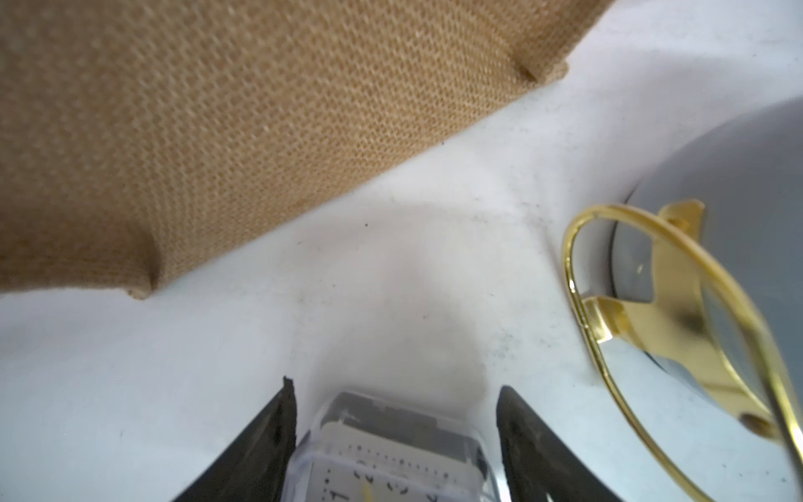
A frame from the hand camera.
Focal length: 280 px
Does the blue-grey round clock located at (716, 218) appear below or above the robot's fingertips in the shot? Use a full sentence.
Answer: The blue-grey round clock located at (716, 218) appears above the robot's fingertips in the shot.
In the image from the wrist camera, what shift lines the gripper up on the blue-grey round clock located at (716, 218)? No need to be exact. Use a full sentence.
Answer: You point straight at the blue-grey round clock located at (716, 218) after moving 3 inches to the right and 3 inches up.
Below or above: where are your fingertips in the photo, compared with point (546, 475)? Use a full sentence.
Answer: In the photo, the fingertips are above point (546, 475).
